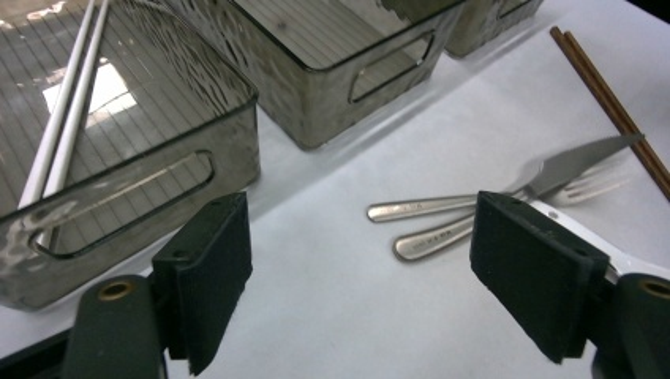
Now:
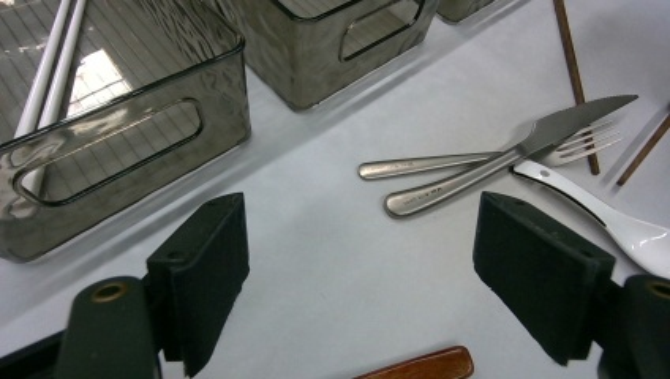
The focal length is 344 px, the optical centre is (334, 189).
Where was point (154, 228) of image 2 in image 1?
hidden
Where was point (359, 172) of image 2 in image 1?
[368, 214]
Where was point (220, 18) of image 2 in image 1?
[233, 69]
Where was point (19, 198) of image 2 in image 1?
[33, 254]
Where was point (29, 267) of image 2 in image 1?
[39, 316]
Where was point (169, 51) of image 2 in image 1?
[180, 88]
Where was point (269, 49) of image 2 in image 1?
[280, 92]
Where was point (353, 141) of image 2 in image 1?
[361, 181]
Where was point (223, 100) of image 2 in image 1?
[235, 148]
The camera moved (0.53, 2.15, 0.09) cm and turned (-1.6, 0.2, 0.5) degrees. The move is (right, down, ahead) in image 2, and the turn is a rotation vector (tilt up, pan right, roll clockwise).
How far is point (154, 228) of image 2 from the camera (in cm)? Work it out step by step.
Match in image 1: hidden, so can't triangulate
Depth ≈ 19.9 cm
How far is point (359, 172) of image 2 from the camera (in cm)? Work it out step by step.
Match in image 1: (368, 214)
Lens distortion: small
Without the rotation = (368, 214) rotated by (1.6, -0.2, -0.5) degrees = (367, 204)
Shift in y = 204 - 172 = 32 px
Pixels from centre = 204 - 189 = 15 px
Depth = (focal length · move down - pixels from centre · move ahead) / shift = (344 · 2.15 - 15 · 0.09) / 32 = (739.6 - 1.35) / 32 = 738.25 / 32 = 23.1 cm
